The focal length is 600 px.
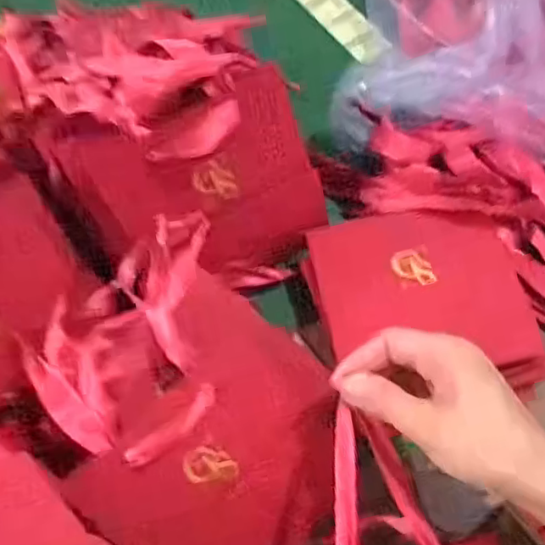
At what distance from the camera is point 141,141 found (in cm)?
39.7

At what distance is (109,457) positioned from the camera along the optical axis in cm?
34.5

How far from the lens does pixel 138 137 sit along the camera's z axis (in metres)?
0.40

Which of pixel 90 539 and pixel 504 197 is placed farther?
pixel 504 197

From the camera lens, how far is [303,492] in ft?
1.25

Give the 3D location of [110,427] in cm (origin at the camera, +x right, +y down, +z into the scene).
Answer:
(-9.4, 9.2, 35.1)

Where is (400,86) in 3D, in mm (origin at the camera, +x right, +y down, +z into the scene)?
(100, -140, 478)

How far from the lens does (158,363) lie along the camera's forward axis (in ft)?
1.27

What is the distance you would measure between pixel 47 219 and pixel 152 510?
20.8 cm

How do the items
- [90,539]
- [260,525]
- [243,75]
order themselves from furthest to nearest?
[243,75], [260,525], [90,539]

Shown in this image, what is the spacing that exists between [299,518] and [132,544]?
106 millimetres

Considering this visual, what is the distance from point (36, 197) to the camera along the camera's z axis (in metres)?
0.43

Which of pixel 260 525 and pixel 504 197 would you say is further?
pixel 504 197

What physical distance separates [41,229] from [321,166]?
22.3cm

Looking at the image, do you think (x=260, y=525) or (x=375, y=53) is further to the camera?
(x=375, y=53)

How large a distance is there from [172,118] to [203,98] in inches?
0.94

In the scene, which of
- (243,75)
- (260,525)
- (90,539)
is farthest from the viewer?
(243,75)

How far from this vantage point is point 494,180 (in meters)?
0.45

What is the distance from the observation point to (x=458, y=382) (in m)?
0.30

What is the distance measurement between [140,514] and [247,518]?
66 millimetres

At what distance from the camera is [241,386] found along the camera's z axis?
1.241 feet

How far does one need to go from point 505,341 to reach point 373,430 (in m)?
0.14

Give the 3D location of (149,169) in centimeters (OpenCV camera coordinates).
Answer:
(-7.6, -6.2, 40.4)
